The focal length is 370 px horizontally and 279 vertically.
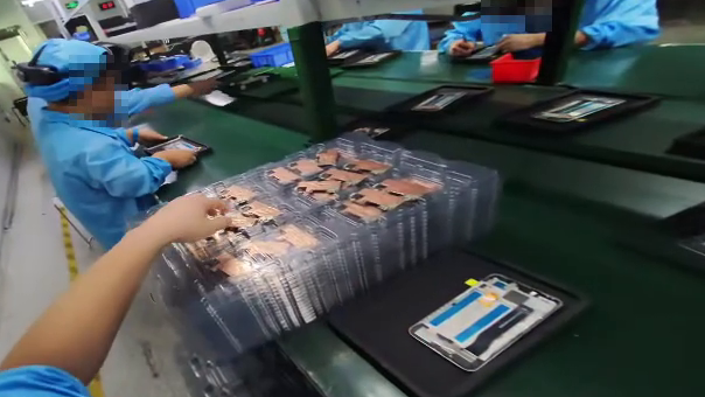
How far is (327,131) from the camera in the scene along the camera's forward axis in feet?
2.582

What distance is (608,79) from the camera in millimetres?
1552

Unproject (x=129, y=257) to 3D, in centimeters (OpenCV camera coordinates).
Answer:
(-22.6, 8.4, 34.2)

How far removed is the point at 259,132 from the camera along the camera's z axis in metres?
1.340

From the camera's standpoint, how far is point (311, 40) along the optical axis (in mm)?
642

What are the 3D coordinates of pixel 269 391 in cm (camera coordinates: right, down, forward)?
(-18.0, 56.8, 82.3)

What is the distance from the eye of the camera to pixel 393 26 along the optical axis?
6.319 ft

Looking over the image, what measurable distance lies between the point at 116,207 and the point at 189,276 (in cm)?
64.1

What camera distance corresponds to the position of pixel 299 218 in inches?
21.09

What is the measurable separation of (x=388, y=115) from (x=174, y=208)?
899mm

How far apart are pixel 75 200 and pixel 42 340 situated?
2.449 feet

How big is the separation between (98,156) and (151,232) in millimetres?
555

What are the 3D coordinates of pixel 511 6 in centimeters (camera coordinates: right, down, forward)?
(46.1, -79.8, 140.4)

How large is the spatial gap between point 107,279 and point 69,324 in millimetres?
61

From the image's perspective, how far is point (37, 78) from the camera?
0.673 metres

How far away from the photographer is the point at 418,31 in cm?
205.3

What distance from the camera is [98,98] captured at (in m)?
0.749
